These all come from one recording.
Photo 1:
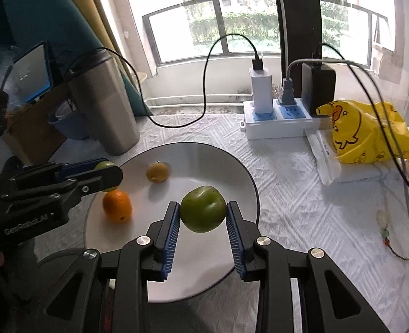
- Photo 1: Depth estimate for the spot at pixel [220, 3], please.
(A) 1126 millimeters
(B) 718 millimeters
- (A)
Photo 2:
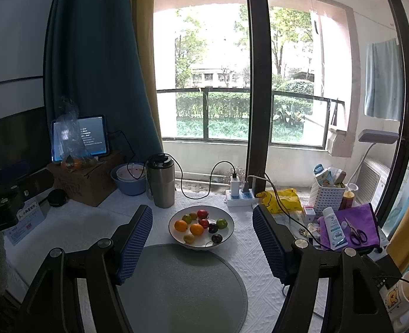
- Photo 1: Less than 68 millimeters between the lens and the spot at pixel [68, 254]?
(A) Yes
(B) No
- (B)
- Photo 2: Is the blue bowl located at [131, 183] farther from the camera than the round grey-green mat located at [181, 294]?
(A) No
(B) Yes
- (B)
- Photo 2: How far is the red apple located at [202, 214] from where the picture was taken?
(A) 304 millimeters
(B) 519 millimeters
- (B)
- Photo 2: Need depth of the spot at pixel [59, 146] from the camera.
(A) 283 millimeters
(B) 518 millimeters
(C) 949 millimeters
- (B)
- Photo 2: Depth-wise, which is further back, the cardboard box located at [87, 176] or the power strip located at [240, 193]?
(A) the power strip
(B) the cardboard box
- (A)
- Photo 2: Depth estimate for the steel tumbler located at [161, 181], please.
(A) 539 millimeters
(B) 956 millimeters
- (A)
